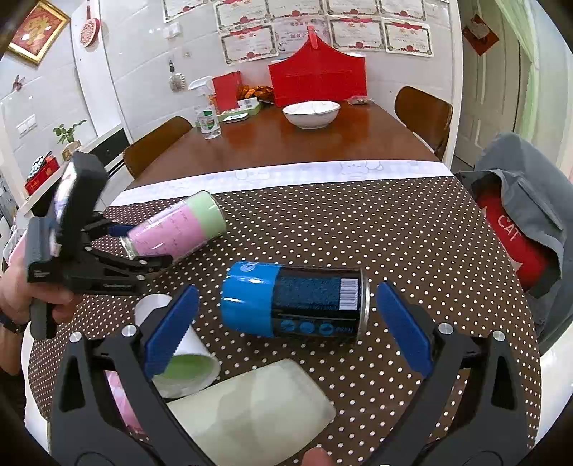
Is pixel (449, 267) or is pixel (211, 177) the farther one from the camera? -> pixel (211, 177)
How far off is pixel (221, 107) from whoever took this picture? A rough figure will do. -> approximately 36 in
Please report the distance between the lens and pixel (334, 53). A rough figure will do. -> approximately 27 in
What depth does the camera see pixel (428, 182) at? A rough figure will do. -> approximately 13 in
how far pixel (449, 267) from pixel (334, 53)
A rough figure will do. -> approximately 35 in
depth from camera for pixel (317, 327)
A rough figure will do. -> approximately 6 in
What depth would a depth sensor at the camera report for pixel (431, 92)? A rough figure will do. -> approximately 35 in
